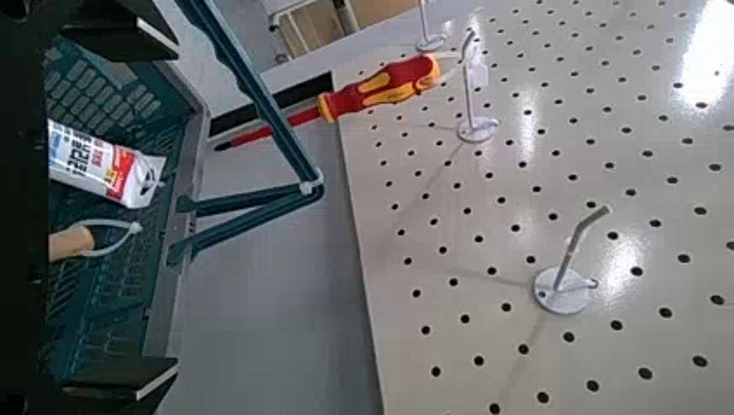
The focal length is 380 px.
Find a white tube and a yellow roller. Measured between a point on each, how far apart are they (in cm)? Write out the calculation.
White tube: at (101, 159), depth ≈ 29.5 cm
Yellow roller: at (78, 241), depth ≈ 25.3 cm
Gap across the image ≈ 6.3 cm
Depth gap = 29.5 − 25.3 = 4.2 cm
Total distance = √(gap across the image² + depth gap²) = √(6.3² + 4.2²) = 7.6 cm
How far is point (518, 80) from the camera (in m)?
0.379
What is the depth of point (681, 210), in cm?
25.5
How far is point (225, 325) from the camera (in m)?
0.363
